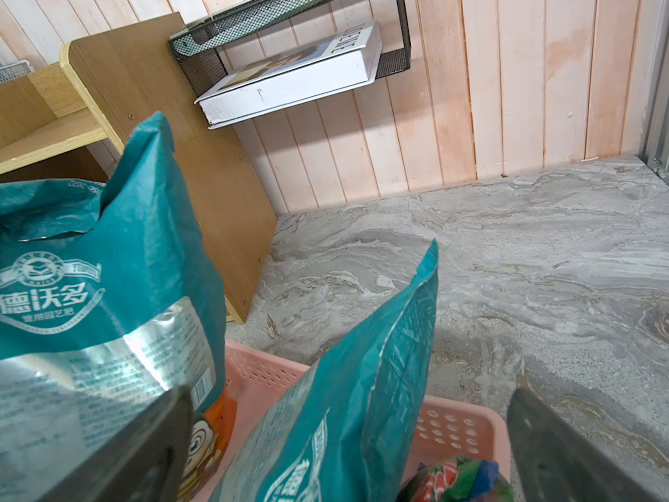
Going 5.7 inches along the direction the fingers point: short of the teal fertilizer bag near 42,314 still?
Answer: no
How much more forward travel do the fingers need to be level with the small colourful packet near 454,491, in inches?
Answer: 1.2 inches
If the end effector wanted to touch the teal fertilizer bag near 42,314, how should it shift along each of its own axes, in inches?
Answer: left: 6.5 inches / down: 1.5 inches / forward: 2.9 inches
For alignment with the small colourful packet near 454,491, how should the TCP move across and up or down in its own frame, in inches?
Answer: right: 2.0 inches / down: 4.0 inches
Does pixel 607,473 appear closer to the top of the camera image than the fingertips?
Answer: no
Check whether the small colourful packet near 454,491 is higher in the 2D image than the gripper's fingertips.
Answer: no
